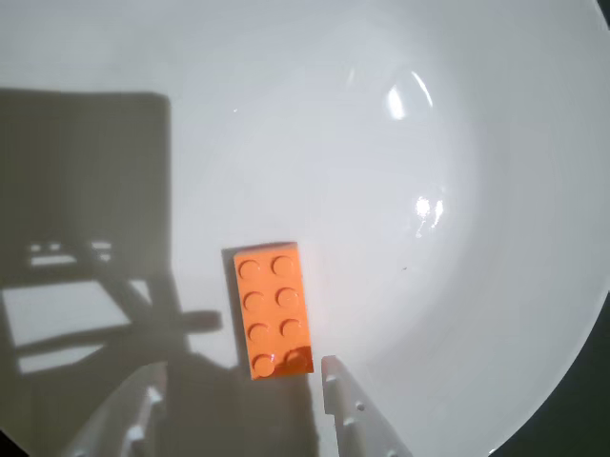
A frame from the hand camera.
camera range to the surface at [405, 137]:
3.9in
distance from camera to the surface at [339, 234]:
4.0in
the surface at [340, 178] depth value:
3.9in
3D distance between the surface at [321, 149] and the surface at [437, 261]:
1.9in
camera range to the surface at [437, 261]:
3.9in
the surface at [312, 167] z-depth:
3.9in
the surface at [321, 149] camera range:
3.9in
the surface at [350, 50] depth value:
3.7in
